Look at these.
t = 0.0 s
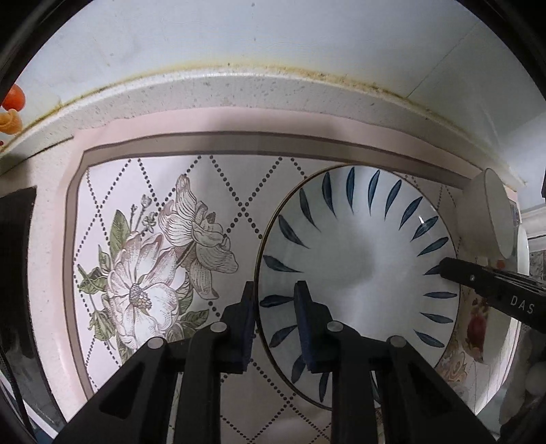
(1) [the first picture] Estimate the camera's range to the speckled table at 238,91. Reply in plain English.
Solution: The speckled table at 238,91 sits about 16.8 cm away.
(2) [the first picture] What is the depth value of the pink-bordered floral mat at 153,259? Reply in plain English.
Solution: About 14.7 cm from the camera.
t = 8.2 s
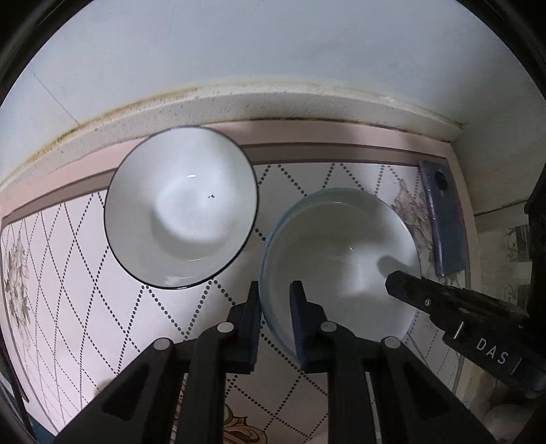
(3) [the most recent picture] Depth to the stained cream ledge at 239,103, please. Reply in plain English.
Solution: About 19.5 cm.
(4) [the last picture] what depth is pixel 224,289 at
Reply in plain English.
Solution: Its depth is about 18.5 cm.
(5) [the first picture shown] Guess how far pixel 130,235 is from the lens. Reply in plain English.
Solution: Around 14.6 cm.
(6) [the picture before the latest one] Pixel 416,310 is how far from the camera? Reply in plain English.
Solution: About 14.0 cm.
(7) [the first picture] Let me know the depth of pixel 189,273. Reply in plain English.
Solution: 14.9 cm.
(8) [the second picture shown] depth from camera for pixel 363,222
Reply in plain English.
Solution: About 14.3 cm.
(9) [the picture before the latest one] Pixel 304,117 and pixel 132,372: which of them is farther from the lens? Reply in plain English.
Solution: Pixel 304,117 sits farther back.
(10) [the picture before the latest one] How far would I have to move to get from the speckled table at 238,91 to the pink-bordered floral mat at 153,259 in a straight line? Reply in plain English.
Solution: Best guess: 17.1 cm.
